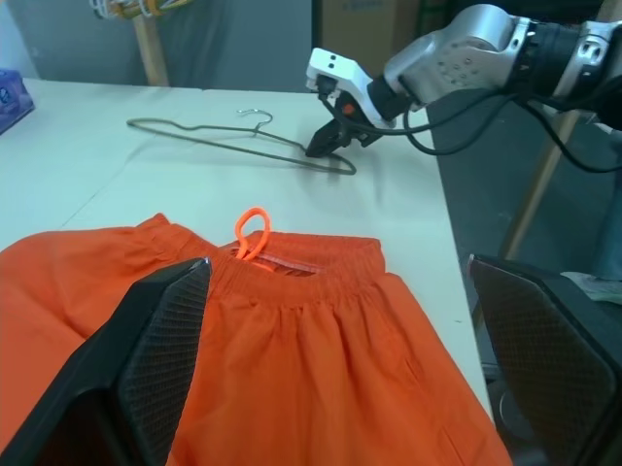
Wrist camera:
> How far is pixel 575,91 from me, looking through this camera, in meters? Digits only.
0.304
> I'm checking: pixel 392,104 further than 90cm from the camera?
no
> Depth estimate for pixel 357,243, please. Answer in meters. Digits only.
0.293
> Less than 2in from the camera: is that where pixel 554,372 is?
no
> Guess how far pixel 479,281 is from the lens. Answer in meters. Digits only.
0.101
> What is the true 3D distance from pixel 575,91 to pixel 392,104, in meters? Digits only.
0.155
